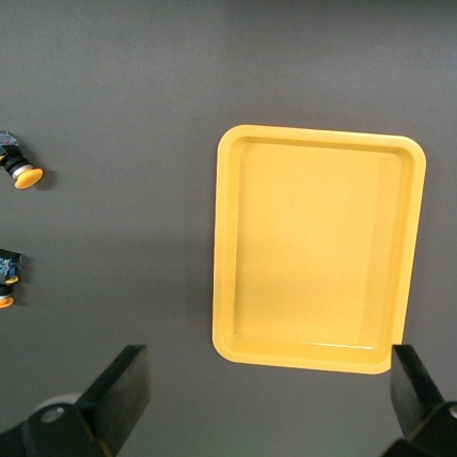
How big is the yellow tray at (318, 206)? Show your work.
Real span ≈ 33.1 cm
Opposite edges: (305, 367), (323, 132)
Span in pixels = √((323 - 305)² + (367 - 132)²) = 236 px
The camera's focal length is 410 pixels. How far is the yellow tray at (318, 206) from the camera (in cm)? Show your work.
Depth = focal length · real span / span in pixels = 410 · 33.1 / 236 = 57.5 cm
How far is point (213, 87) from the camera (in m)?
0.540
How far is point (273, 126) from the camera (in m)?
0.545
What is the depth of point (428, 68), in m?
0.520
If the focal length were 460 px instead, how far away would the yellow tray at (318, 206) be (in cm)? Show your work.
Depth = focal length · real span / span in pixels = 460 · 33.1 / 236 = 64.5 cm
